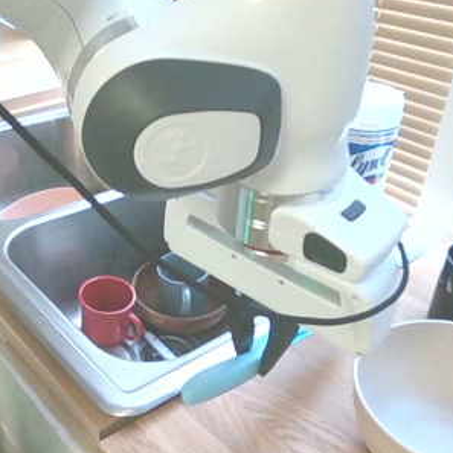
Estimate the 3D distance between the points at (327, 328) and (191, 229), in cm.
13.5
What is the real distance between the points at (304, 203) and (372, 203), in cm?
5.2
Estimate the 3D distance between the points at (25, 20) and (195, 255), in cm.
22.3
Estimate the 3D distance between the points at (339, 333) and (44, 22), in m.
0.290
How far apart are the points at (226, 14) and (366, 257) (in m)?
0.166
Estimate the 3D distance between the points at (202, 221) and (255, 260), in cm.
5.6
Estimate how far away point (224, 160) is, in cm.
32.9
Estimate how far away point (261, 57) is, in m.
0.315
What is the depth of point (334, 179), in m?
0.380
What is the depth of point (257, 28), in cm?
30.8
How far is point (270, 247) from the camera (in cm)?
40.8
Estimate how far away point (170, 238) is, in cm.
52.1
